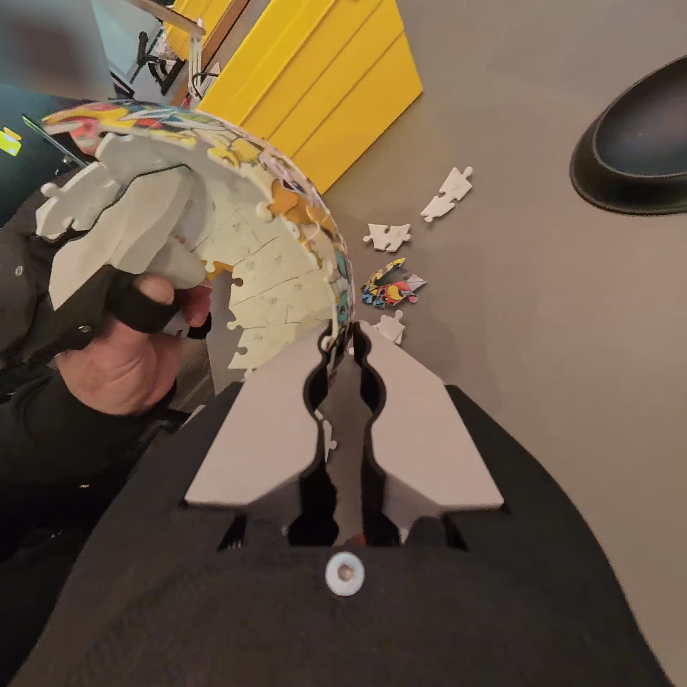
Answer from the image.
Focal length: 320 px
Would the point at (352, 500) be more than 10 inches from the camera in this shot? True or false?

false

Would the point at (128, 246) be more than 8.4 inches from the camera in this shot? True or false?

false

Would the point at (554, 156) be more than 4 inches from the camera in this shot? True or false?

true

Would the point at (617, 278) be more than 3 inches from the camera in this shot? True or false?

true

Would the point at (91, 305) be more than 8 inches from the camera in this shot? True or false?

false

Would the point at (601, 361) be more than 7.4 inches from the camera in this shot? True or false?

false

